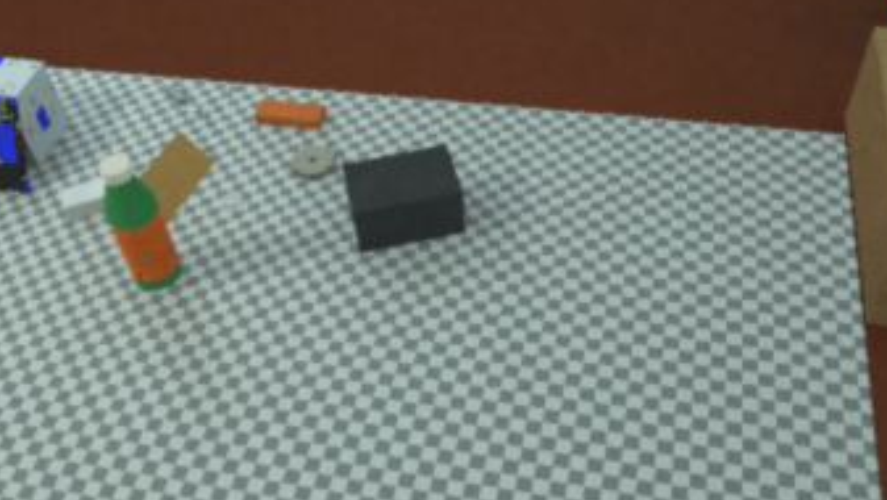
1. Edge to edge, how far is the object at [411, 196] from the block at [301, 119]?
~136 millimetres.
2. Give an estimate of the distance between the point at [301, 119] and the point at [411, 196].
~239 millimetres.
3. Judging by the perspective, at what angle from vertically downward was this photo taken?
~42 degrees.
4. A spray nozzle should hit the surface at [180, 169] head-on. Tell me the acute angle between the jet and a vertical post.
~44 degrees.
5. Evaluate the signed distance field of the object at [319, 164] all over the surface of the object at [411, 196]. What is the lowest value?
~54 millimetres.
